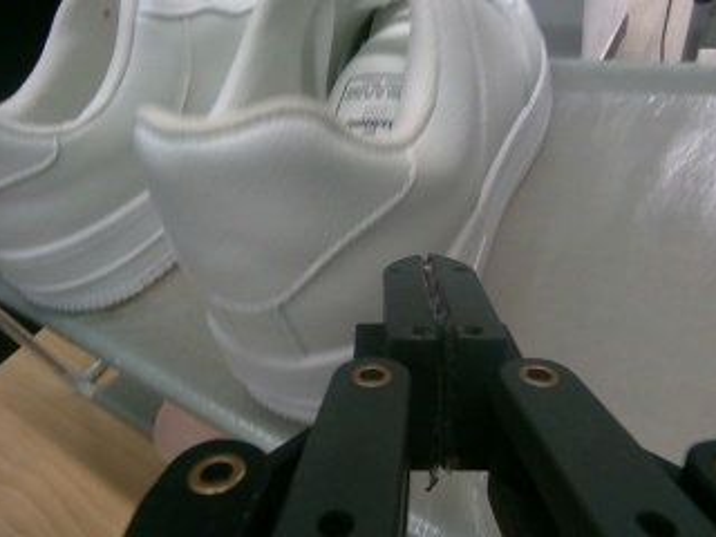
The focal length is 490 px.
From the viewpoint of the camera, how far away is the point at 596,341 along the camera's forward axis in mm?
153

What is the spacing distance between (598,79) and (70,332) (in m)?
0.287

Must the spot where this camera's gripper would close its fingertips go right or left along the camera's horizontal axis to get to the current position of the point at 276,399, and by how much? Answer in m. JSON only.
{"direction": "left", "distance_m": 0.039}

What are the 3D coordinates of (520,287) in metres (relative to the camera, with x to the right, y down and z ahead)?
(0.060, 0.007, 0.176)

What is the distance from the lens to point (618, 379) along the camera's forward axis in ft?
0.460

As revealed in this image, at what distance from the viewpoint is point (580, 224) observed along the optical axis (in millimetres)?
190

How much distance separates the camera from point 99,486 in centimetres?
37.8

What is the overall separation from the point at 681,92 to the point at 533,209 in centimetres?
11.0

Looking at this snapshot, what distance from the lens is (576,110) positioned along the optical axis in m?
0.245

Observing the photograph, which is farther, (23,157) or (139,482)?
(139,482)

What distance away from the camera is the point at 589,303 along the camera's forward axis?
0.163 meters

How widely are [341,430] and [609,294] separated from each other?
0.452 ft

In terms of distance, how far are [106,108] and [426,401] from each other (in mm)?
179

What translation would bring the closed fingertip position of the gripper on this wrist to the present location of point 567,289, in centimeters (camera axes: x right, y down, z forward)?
(6.0, 0.1, 5.8)

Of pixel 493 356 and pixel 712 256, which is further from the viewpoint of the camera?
pixel 712 256

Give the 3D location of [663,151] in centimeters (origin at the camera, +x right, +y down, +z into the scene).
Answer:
(13.6, -5.2, 20.8)

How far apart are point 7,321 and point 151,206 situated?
0.859 ft

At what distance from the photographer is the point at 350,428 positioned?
60 millimetres

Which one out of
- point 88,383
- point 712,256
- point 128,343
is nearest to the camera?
point 712,256

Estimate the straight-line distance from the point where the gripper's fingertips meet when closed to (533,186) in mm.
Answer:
127

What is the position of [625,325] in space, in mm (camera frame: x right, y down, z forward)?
(87, 19, 154)

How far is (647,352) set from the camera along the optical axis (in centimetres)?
14.5

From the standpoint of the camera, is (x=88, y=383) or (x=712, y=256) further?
(x=88, y=383)

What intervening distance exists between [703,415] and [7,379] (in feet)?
1.857

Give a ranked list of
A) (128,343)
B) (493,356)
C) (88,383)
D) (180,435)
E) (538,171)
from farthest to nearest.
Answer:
(88,383) > (180,435) > (538,171) > (128,343) > (493,356)

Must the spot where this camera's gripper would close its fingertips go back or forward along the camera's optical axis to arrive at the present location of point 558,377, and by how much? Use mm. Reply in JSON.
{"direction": "back", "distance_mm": 43}

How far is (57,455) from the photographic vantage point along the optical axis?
0.408 metres
